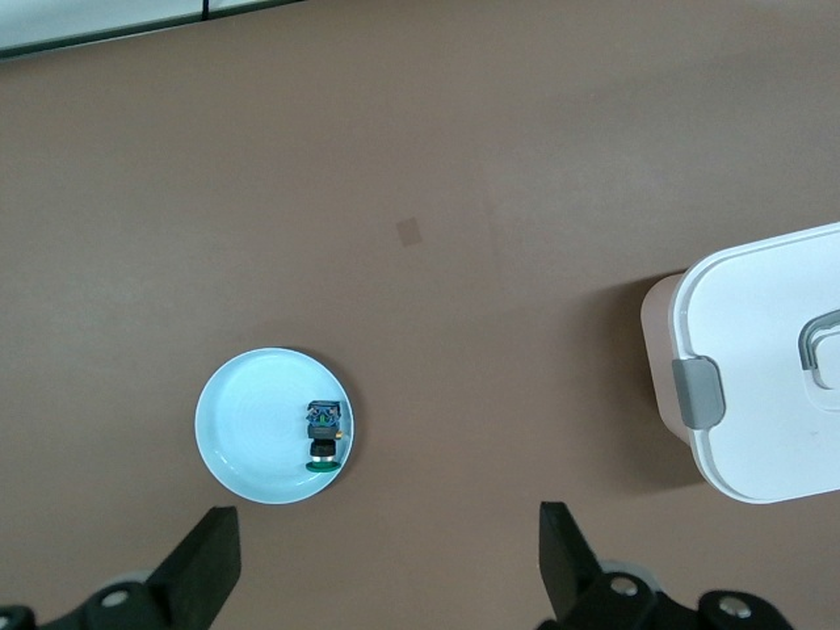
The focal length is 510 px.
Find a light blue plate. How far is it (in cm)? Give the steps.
Location: (252, 440)
Edges: (274, 348), (274, 503)
Span in pixels = 503 - 348 = 155 px
Physical span ≈ 18.2 cm
Distance from the camera = focal length * physical span / span in pixels = 510 * 18.2 / 155 = 59.9 cm
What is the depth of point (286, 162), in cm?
58.8
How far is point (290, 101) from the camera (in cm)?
58.5
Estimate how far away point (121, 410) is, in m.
0.603
